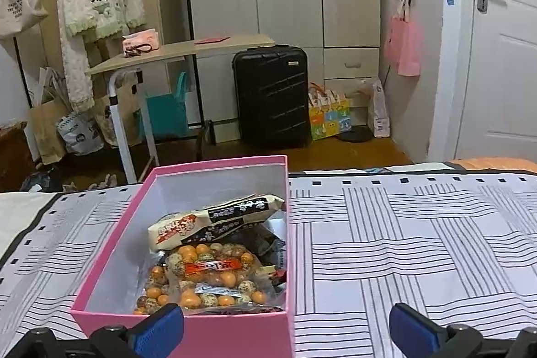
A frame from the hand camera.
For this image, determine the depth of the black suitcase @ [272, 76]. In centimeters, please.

Maybe 147.0 cm.

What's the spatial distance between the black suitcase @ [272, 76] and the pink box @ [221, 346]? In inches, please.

~56.7 in

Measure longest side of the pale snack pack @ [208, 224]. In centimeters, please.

Estimated 14.8 cm.

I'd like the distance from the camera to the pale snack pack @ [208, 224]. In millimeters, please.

Roughly 365 mm.

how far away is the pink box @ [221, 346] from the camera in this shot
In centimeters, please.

It's roughly 27.2 cm from the lens.

